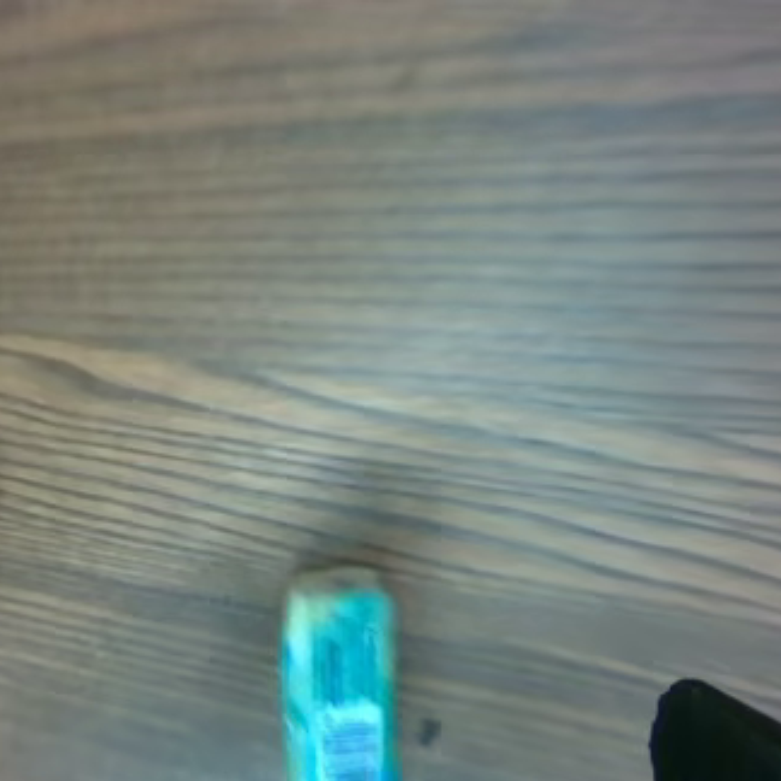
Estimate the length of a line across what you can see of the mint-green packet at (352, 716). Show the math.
True span ≈ 2.6 cm
Opposite edges: (286, 718), (394, 716)
Span in pixels = √((394 − 286)² + (718 − 716)²) = 108 px
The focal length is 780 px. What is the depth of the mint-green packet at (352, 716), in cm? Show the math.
Distance = focal length × true span / span in pixels = 780 × 2.6 / 108 = 18.8 cm
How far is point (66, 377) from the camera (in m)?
0.26
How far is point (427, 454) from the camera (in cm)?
23.9
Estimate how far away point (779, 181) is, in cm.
22.9
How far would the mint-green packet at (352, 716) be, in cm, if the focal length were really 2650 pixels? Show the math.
Distance = focal length × true span / span in pixels = 2650 × 2.6 / 108 = 63.8 cm
